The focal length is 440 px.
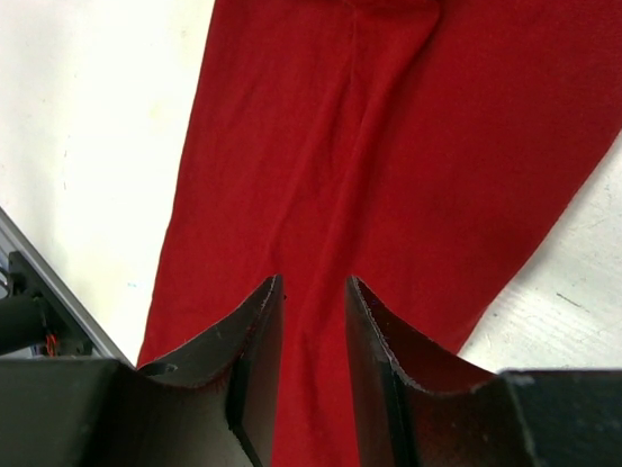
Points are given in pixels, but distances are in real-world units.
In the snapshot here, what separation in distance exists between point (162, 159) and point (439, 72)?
0.228 meters

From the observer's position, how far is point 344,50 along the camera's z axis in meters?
0.219

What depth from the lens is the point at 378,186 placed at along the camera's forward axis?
0.218 meters

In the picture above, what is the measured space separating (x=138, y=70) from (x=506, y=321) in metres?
0.313

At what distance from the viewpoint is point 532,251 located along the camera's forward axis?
0.182 metres

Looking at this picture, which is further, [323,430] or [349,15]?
[323,430]

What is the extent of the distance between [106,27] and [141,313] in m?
0.246

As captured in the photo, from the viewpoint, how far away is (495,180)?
18.5 cm

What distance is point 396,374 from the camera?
0.242ft

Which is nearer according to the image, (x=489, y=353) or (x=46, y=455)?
(x=46, y=455)

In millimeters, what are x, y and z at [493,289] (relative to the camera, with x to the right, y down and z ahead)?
(81, 25, 194)

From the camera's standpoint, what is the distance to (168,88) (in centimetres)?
32.4

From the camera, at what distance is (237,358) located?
0.270ft

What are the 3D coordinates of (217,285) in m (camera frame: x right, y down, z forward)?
(-0.067, 0.037, 0.317)

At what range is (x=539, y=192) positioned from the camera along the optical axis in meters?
0.176

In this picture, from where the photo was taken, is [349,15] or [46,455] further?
[349,15]

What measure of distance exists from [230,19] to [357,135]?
0.115m
